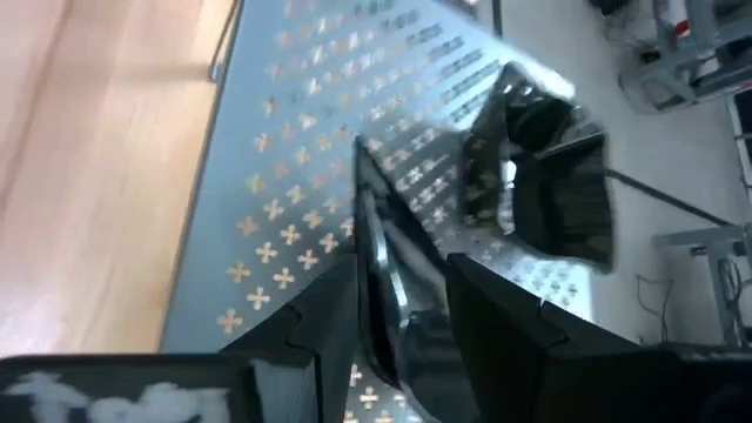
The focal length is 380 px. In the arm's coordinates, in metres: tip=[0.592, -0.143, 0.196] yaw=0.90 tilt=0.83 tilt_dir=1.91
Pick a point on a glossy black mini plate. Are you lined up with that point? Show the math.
Glossy black mini plate: pixel (388, 282)
Spot straight below the gripper: (382, 282)
Offset right in the image ≈ 0.002 m
Offset up in the image ≈ 0.000 m
Image right, in the arm's axes = (cos(yaw), sin(yaw)) = (cos(0.90), sin(0.90)) = (0.622, 0.783)
Image up, in the arm's axes = (-sin(yaw), cos(yaw)) = (-0.783, 0.622)
Move = offset right * image right + offset up * image up = 0.002 * (0.622, 0.783) + 0.000 * (-0.783, 0.622) = (0.001, 0.002) m
Goal = tip + move = (0.592, -0.143) + (0.001, 0.002) = (0.593, -0.141) m
Distance to move = sqrt(0.001^2 + 0.002^2) = 0.002 m
Lined up (within 0.02 m)? 0.002 < 0.02, so yes
